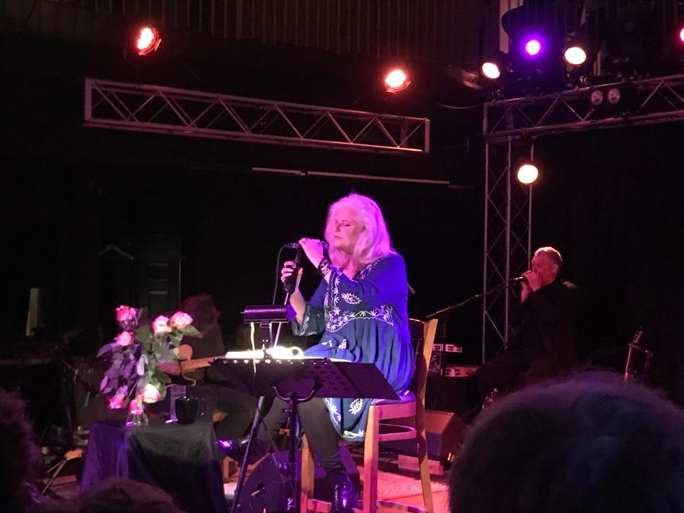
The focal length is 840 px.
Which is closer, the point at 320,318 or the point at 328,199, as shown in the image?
the point at 320,318

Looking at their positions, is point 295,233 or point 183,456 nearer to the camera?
point 183,456

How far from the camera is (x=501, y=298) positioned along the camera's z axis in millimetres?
7211

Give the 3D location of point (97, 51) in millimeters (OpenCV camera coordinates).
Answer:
(-1704, -1430, 5895)

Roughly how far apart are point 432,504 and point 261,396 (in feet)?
3.42

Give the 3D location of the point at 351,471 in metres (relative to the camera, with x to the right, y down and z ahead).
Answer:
(0.05, 1.01, 3.98)

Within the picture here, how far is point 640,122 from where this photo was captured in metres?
6.16

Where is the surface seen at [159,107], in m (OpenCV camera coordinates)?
(-1.35, -1.11, 6.27)

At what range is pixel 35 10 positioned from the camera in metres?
5.82

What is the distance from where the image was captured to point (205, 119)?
21.0ft

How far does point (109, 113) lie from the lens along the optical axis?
609 centimetres

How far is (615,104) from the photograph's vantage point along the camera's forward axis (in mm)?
6051

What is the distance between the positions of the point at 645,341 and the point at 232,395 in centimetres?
331

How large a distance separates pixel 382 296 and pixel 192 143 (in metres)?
3.10

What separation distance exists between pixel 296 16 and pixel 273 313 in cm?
463

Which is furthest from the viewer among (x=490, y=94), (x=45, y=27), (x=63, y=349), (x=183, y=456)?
(x=490, y=94)

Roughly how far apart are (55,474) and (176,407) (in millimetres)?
1212

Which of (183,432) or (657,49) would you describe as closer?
(183,432)

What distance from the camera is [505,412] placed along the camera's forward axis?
646mm

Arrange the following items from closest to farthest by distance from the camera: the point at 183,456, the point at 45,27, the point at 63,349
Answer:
the point at 183,456 < the point at 63,349 < the point at 45,27

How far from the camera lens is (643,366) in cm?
636

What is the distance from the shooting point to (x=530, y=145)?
7.08 m

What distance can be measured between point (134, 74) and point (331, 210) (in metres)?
2.87
